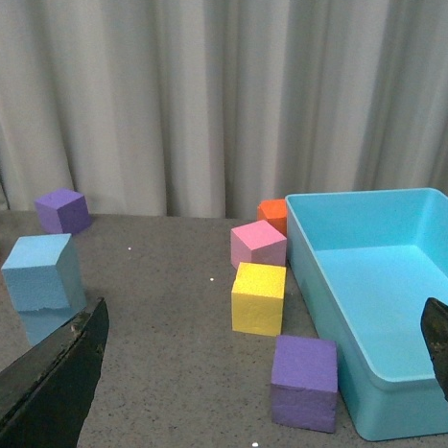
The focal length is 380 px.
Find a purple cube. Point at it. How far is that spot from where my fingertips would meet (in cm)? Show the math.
Where the fingertips would meet: at (255, 308), depth ≈ 10.0 cm
Purple cube: at (304, 381), depth ≈ 33.4 cm
Ahead = object depth - fingertip depth = 33.4 - 10.0 = 23.4 cm
Right of the fingertips ≈ 6.1 cm
Down from the fingertips ≈ 11.7 cm
Distance = sqrt(ahead^2 + right^2 + down^2) = sqrt(23.4^2 + 6.1^2 + 11.7^2) = 26.9 cm
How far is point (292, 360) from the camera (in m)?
0.355
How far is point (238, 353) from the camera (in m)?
0.434
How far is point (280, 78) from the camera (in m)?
0.594
